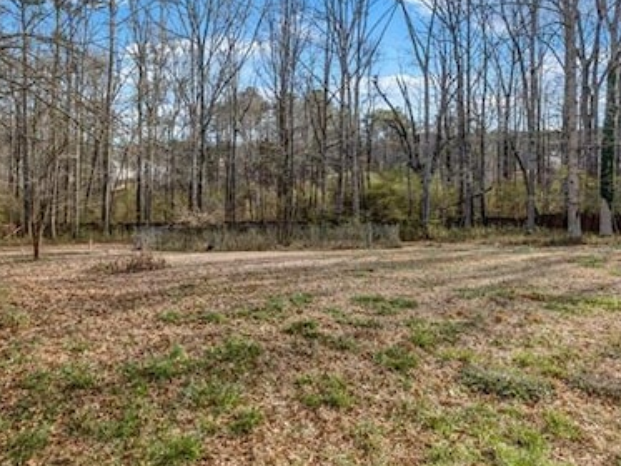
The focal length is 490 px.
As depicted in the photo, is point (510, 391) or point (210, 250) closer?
point (510, 391)

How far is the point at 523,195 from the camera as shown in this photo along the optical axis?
70.5ft

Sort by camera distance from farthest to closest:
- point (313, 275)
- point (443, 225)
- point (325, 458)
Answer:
point (443, 225) → point (313, 275) → point (325, 458)

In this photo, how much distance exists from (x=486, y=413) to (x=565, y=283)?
4.60m

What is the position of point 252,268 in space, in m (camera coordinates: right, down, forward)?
(-1.02, 0.59, 8.29)

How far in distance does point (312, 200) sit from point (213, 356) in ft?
64.4

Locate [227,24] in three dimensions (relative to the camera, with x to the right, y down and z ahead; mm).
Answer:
(-3377, -8438, 18705)

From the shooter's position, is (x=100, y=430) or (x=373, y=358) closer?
(x=100, y=430)

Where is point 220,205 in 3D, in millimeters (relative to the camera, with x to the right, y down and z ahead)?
(-4050, -1247, 21236)

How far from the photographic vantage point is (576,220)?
14686 mm

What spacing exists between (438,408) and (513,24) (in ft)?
65.5

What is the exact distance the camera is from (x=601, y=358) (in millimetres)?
4332

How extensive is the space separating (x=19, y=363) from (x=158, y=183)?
2049 centimetres

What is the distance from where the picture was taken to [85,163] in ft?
61.8

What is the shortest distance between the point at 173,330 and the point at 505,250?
9.51 meters

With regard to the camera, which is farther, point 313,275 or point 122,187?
point 122,187

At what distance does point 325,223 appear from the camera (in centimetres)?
1769

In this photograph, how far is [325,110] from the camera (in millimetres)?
20722

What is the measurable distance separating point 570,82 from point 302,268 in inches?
433

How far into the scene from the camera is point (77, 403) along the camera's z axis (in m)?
2.95

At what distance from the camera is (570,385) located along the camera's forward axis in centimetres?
380

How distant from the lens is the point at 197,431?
2.78m

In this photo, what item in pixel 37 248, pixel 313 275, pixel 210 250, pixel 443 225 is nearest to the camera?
pixel 313 275
